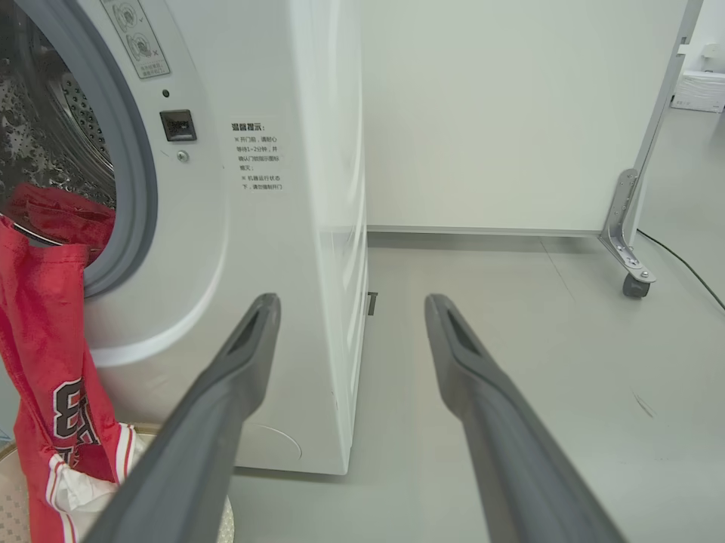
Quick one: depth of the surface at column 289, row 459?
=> 0.41 m, roughly.
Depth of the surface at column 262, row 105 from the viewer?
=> Its depth is about 0.21 m.
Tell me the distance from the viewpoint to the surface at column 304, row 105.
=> 0.22 m, roughly.
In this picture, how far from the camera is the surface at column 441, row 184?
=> The surface at column 441, row 184 sits about 0.82 m away.
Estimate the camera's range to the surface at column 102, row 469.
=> Around 0.35 m.
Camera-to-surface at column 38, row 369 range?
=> It's about 0.30 m away.
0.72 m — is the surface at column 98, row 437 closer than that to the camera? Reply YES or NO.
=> YES
